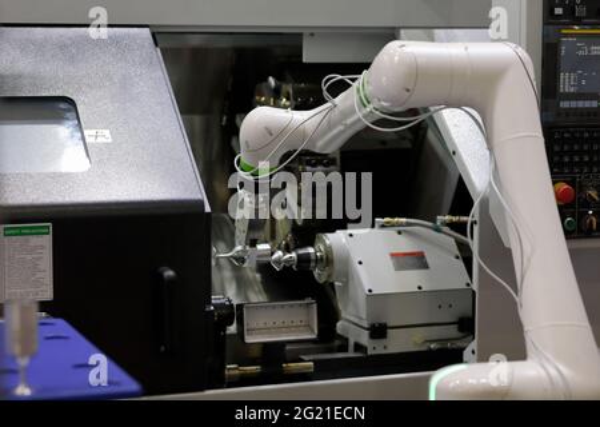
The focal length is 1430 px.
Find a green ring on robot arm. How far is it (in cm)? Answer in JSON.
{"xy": [442, 376], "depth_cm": 311.6}
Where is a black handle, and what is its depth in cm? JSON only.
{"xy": [166, 308], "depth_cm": 355.8}
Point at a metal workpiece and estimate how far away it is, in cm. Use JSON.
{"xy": [296, 259], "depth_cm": 418.9}
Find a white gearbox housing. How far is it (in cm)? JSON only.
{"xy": [398, 288], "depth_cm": 409.9}
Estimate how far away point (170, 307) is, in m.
3.56
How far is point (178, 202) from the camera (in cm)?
360.0
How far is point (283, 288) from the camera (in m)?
4.81
